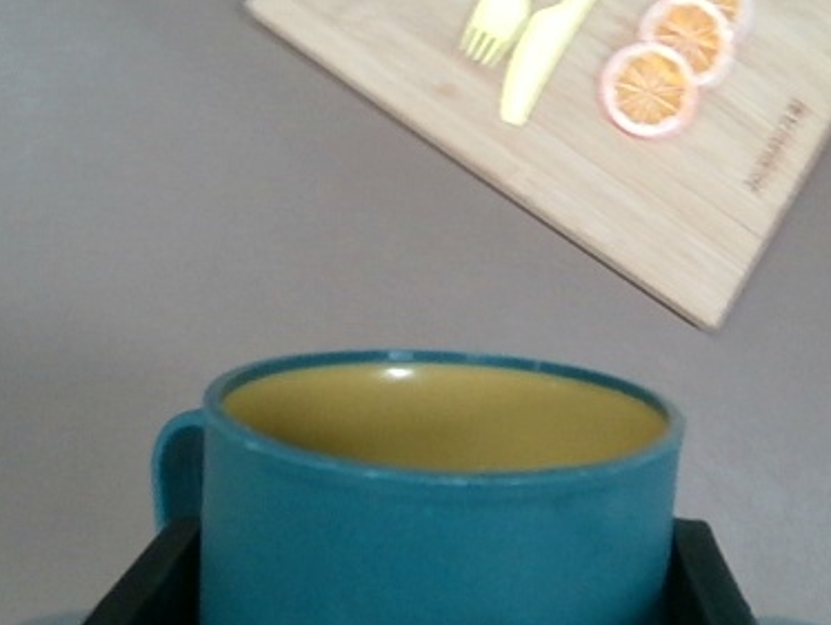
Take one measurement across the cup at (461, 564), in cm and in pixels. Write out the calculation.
Real size ≈ 6.7 cm
Endpoints: (203, 564), (665, 564)
Size in pixels = 665 - 203 = 462 px
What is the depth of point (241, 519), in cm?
11.6
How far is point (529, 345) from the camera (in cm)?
49.5
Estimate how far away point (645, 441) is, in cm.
14.7
